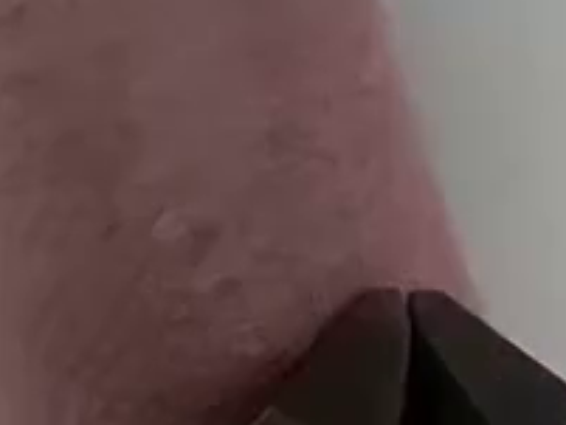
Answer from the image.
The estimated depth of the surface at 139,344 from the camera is 11 cm.
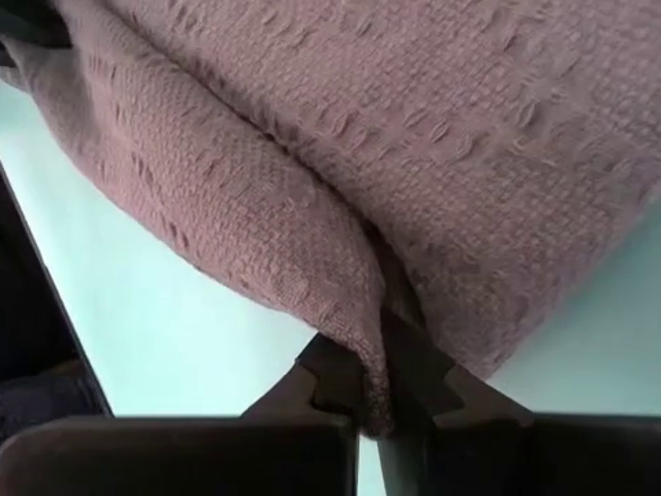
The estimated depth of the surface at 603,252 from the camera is 10 cm.
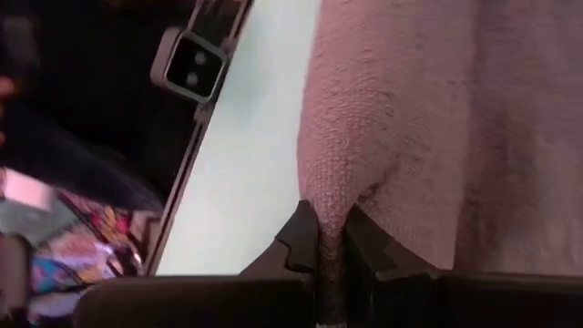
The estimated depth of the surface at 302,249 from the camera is 7 cm.
